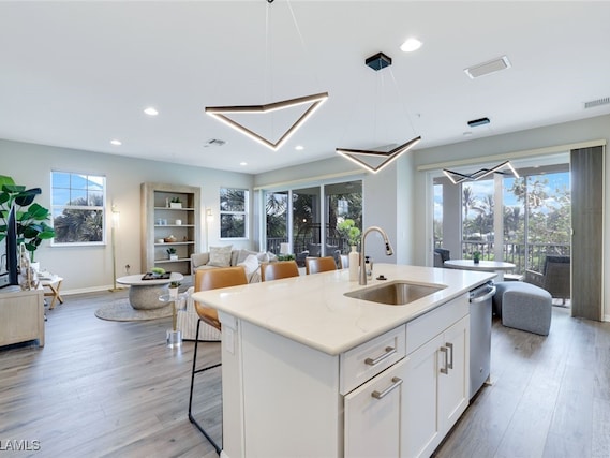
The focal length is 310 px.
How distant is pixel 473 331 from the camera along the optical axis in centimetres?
222

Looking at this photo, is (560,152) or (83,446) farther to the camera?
(560,152)

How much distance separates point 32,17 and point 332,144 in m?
4.35

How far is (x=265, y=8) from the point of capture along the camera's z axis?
216 centimetres

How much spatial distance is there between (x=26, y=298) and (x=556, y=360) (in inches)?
216

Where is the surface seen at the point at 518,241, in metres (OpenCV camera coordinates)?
(3.65, 0.22, 5.33)

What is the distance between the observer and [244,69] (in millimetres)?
3006

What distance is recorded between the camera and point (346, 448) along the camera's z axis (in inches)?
45.3

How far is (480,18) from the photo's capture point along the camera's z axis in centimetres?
227

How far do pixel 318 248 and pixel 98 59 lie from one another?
561cm

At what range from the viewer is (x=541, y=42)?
256 cm

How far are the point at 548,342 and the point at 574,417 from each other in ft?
5.33

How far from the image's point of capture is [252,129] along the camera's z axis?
15.8ft

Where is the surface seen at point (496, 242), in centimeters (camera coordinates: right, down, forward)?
(329, 24, 535)

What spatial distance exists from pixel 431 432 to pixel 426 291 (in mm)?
870

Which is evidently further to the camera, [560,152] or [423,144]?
[423,144]

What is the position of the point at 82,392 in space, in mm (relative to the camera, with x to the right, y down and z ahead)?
(-1772, 1297, 2522)

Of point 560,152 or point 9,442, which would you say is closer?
point 9,442

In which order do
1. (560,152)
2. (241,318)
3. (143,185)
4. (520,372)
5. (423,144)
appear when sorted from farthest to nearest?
(143,185)
(423,144)
(560,152)
(520,372)
(241,318)

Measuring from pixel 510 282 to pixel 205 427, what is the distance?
172 inches

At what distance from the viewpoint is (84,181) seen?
644 cm

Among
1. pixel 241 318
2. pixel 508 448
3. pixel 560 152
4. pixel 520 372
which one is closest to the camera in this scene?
pixel 241 318

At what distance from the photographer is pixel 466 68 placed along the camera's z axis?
299cm
